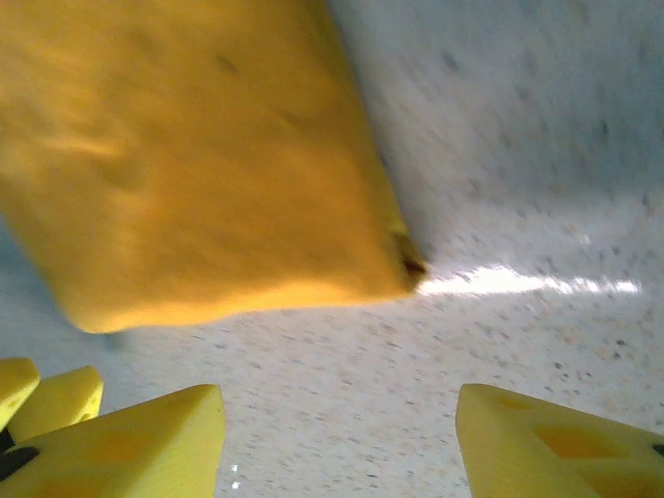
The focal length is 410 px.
[INFO] camera-to-point at (294,309) distance: 182 mm
[INFO] the point at (311,168) ↔ the point at (49,47) distance: 110 mm
[INFO] the point at (311,168) distance from viewpoint: 127 mm
[INFO] the point at (534,371) distance to camera: 144 mm
